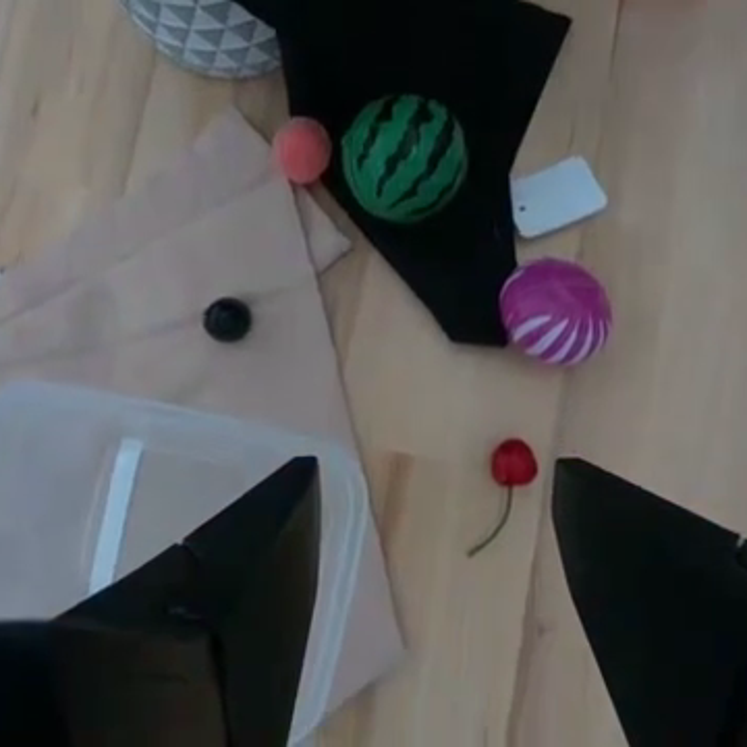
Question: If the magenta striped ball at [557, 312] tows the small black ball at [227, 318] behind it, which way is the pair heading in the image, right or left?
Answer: Right.

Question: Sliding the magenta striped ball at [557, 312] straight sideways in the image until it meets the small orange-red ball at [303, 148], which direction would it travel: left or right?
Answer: Left.

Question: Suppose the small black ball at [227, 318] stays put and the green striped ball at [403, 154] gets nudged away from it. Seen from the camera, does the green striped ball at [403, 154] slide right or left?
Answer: Right.

